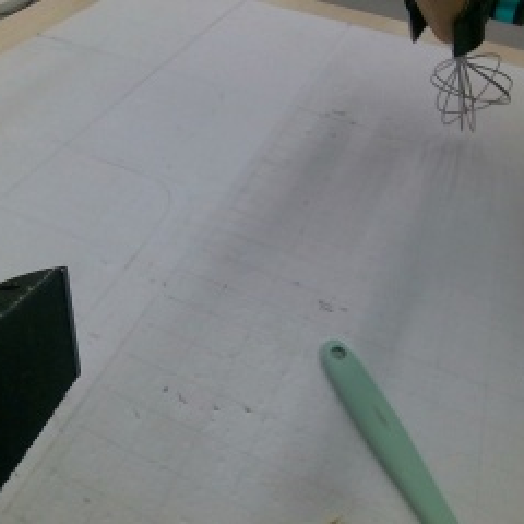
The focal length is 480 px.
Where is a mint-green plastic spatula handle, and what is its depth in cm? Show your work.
Location: (363, 398)
Opposite edges: (369, 446), (401, 426)
Apparent span = √((401 - 369)² + (446 - 426)²) = 38 px
Physical span ≈ 1.7 cm
Depth = focal length × physical span / apparent span = 480 × 1.7 / 38 = 21.5 cm
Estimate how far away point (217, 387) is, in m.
0.226
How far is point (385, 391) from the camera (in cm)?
23.1
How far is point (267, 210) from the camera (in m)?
0.310
